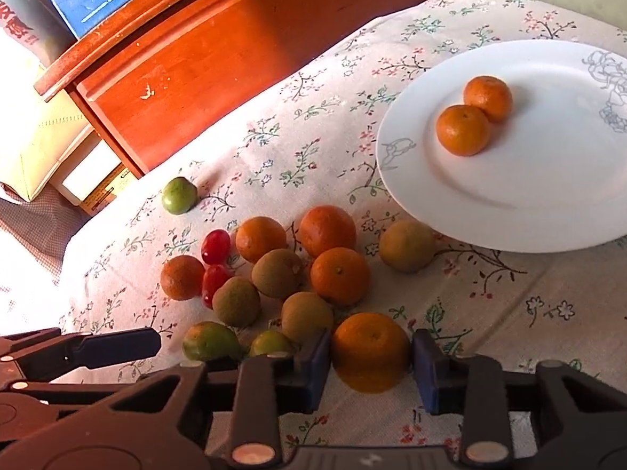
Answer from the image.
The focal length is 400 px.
To keep a napkin apart from the white plate at x=589, y=156, which side of the photo, right or left, should it be placed on?
a: right
b: left
b
Scanning upward from the bottom edge of the image, which of the fruit at x=406, y=245 or the orange at x=370, y=348 do you hit first?
a: the orange
b: the fruit
a
